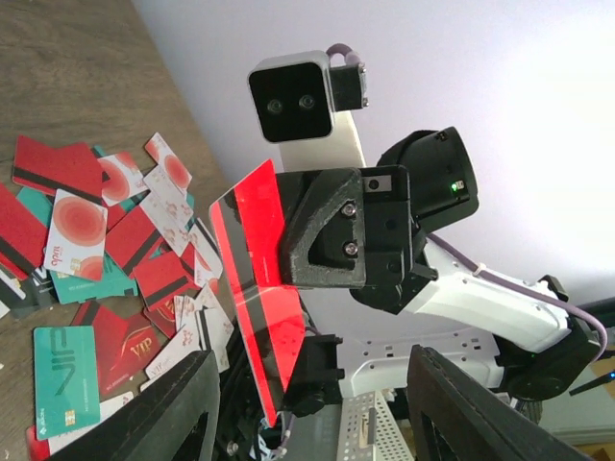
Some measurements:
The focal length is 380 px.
If this photo were cut into a left photo and a right photo, which one, left or right, would the teal chip card at (67,400) mostly be missing from?

Right.

Suppose the robot wants the red VIP card at (45,168) dead centre in its view. Should it rotate the camera right or left?

Left.

For someone being photographed and looking back at this camera, is the teal chip card at (67,400) on their right or left?

Right.

